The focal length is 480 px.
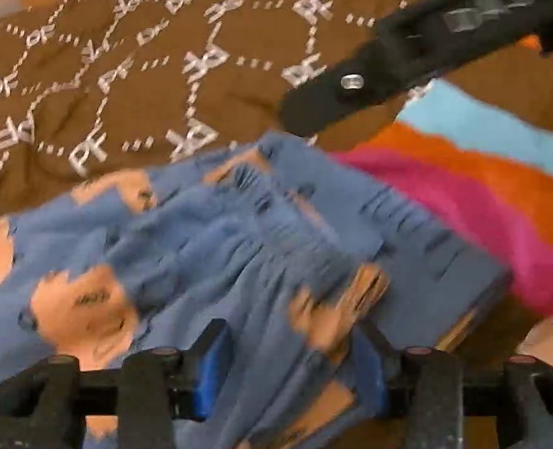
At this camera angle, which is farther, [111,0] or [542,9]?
[111,0]

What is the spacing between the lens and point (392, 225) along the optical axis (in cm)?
20.5

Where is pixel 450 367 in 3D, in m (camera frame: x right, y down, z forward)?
(0.034, 0.028, 0.086)

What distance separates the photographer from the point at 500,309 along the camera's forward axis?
7.27 inches

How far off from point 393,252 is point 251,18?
23.3 cm

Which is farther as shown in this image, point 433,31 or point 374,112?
point 374,112

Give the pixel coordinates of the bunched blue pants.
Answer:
[169, 258]

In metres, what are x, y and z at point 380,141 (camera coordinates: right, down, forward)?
(0.063, -0.050, 0.283)

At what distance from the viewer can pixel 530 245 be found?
0.198 m

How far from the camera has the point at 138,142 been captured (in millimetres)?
299

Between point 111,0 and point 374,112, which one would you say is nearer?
point 374,112

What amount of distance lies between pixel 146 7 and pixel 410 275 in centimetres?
39.7

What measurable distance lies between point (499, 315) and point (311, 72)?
0.211 metres

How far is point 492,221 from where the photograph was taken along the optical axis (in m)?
0.206

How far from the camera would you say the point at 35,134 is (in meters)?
0.325

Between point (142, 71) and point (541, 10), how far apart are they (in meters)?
0.285

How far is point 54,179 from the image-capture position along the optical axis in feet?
1.003

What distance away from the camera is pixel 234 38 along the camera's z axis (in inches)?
13.02
